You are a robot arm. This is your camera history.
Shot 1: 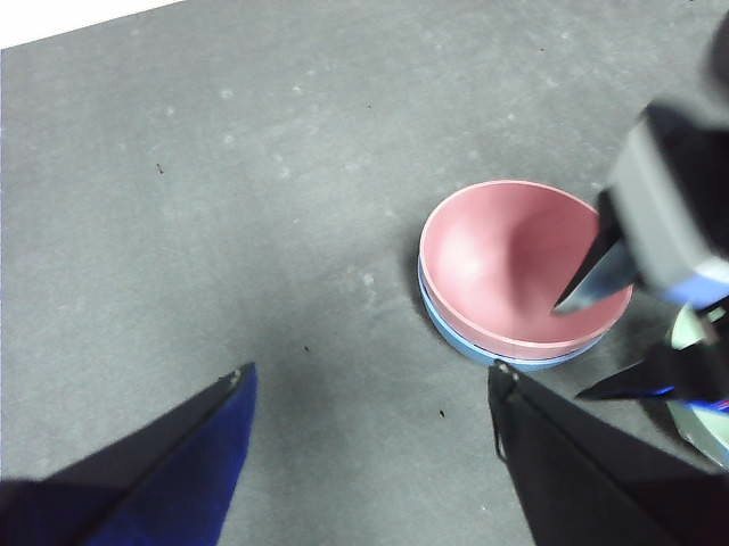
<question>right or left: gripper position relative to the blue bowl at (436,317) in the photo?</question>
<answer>Left</answer>
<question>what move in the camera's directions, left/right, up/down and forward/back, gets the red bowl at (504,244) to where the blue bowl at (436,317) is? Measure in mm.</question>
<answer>67 mm left, then 60 mm down, then 58 mm back</answer>
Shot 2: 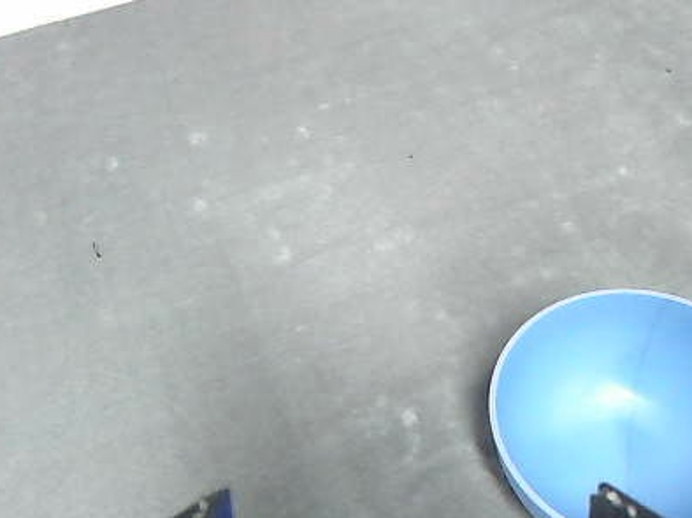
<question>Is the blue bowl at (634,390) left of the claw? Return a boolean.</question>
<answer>False</answer>
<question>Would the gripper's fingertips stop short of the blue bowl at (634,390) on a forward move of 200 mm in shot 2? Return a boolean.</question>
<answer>True</answer>
